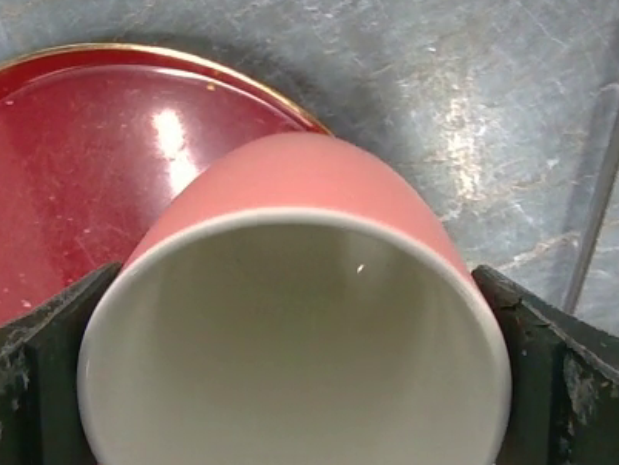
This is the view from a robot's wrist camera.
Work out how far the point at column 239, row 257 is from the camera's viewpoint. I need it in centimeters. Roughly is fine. 18 centimeters
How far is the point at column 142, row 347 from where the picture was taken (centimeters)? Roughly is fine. 14 centimeters
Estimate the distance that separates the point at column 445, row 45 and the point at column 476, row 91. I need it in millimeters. 27 millimeters
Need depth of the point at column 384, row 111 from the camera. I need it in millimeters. 293 millimeters
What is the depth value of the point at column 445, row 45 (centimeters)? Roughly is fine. 28 centimeters
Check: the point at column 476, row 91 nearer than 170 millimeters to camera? no
